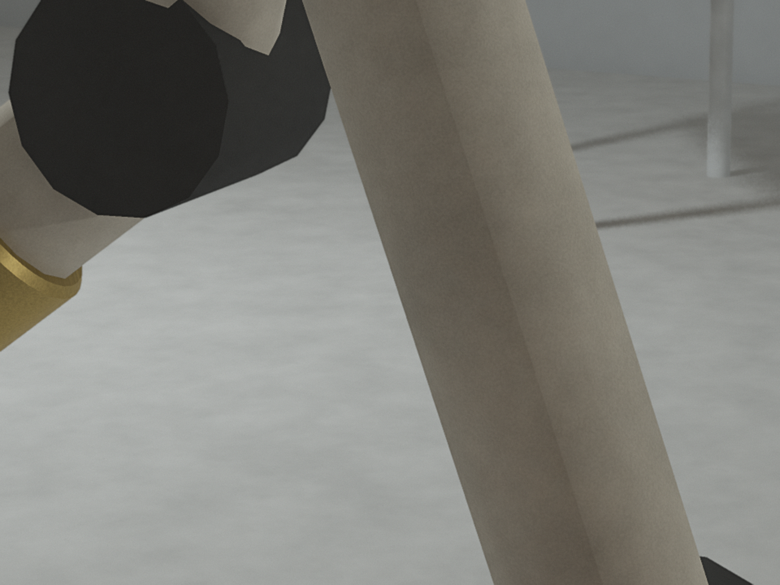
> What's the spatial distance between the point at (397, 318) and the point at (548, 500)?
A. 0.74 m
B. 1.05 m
B. 1.05 m
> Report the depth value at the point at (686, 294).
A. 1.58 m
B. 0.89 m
A. 1.58 m
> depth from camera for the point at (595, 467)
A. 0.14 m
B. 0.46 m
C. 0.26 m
B. 0.46 m
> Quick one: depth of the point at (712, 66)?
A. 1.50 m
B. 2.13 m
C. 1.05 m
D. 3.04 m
B. 2.13 m
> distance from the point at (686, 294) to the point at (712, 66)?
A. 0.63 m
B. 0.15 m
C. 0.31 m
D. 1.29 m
A. 0.63 m
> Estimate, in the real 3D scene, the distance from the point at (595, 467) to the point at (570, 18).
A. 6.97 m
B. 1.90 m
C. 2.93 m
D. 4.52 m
C. 2.93 m
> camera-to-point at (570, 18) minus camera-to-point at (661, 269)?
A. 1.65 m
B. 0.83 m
A. 1.65 m
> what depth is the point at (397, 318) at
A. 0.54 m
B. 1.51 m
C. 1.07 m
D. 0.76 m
B. 1.51 m
